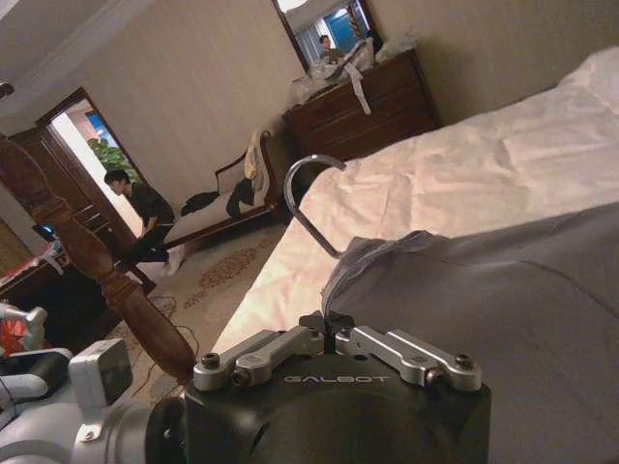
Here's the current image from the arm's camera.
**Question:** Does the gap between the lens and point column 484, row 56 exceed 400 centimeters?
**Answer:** No

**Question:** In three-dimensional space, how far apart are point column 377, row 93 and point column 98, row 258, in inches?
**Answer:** That's roughly 102.7 inches.

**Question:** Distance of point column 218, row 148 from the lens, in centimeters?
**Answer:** Close to 418.2 centimeters.

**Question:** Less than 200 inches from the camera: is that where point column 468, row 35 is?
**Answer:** Yes

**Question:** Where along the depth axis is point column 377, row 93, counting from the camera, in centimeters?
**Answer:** Its depth is about 298.3 centimeters.

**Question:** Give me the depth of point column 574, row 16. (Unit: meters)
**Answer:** About 2.841 meters.

